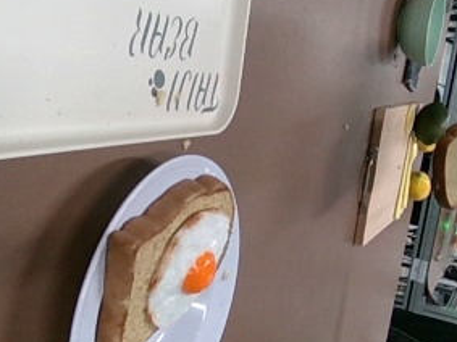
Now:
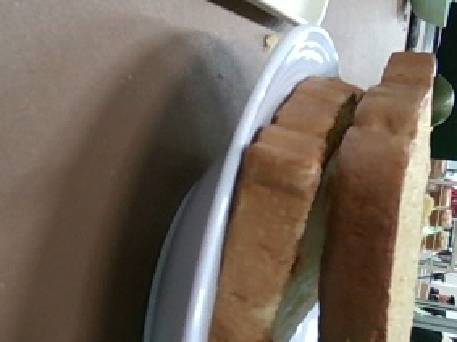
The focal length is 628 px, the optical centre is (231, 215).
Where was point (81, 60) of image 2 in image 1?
[45, 195]
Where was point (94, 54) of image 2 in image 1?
[52, 191]
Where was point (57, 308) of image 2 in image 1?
[33, 294]
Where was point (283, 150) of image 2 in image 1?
[127, 234]
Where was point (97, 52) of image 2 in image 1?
[53, 190]
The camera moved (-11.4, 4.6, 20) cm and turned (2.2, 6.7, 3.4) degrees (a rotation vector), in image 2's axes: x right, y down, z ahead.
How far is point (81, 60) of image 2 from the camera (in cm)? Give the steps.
Match in image 1: (45, 195)
Lens distortion: small
With the camera's turn undone = (45, 195) rotated by (-2.2, -6.7, -3.4) degrees = (-38, 233)
Disparity in y = 233 - 60 = 173 px
Pixels from centre = 233 - 215 = 18 px
Depth = (focal length * move down - pixels from centre * move ahead) / disparity = (628 * 4.6 - 18 * 20) / 173 = (2888.8 - 360) / 173 = 2528.8 / 173 = 14.6 cm
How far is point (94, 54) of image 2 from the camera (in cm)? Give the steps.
Match in image 1: (52, 191)
Lens distortion: small
With the camera's turn undone = (52, 191) rotated by (-2.2, -6.7, -3.4) degrees = (-31, 228)
Disparity in y = 228 - 54 = 174 px
Pixels from centre = 228 - 215 = 13 px
Depth = (focal length * move down - pixels from centre * move ahead) / disparity = (628 * 4.6 - 13 * 20) / 174 = (2888.8 - 260) / 174 = 2628.8 / 174 = 15.1 cm
